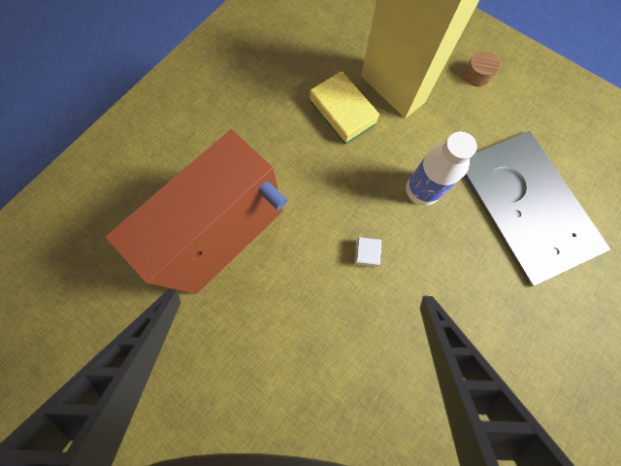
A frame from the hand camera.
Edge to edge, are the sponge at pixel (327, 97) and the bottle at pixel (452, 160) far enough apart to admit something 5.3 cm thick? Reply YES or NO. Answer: YES
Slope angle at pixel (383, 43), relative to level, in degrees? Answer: 90
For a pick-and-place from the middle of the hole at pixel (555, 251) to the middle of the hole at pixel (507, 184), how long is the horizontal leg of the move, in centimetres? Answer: 10.3
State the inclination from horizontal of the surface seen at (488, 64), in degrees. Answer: 0
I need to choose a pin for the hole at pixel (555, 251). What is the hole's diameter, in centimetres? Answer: 1.0
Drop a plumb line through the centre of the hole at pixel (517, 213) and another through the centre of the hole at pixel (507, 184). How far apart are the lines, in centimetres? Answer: 4.2
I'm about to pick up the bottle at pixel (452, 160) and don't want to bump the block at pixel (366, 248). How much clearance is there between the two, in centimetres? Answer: 7.6
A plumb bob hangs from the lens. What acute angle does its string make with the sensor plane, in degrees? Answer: 75
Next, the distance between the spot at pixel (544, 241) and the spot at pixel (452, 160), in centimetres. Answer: 19.3
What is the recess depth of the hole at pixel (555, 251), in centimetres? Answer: 0.3
